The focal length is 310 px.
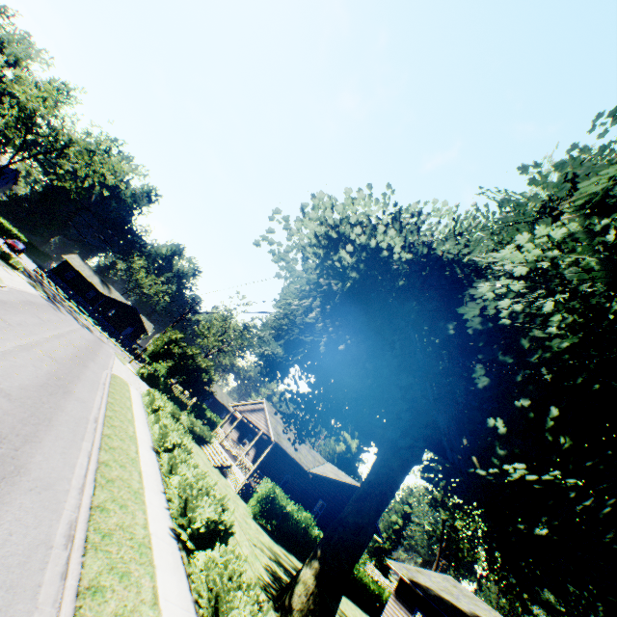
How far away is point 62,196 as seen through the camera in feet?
252

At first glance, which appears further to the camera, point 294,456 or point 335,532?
point 294,456

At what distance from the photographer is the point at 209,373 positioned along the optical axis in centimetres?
4309

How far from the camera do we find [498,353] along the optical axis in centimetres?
868

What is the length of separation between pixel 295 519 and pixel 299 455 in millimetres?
5470

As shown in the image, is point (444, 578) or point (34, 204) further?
point (34, 204)

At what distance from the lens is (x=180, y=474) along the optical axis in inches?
512

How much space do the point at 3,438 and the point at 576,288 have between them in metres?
14.2

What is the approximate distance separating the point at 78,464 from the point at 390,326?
33.2ft

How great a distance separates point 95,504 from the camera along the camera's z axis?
7.62 metres

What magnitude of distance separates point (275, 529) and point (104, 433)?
14.2 m

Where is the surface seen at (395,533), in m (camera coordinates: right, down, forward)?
(16.67, 43.01, 58.94)

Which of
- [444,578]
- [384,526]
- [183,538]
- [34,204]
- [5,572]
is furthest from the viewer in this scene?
[34,204]

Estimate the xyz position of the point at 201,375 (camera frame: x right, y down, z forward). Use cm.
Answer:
(-1459, 918, 4225)

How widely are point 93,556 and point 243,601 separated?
3.49m

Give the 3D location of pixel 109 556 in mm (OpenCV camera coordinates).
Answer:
(-4142, 5164, 6418)

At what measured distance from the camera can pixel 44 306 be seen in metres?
27.4

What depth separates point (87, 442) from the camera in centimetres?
1054

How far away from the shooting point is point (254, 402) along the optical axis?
3044 cm

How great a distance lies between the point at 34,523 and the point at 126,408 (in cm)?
1398

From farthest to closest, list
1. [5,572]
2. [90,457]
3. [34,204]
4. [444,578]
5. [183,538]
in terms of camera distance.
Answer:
[34,204] → [444,578] → [90,457] → [183,538] → [5,572]

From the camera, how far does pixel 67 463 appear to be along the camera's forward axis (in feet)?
27.8

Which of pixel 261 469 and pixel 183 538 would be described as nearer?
pixel 183 538
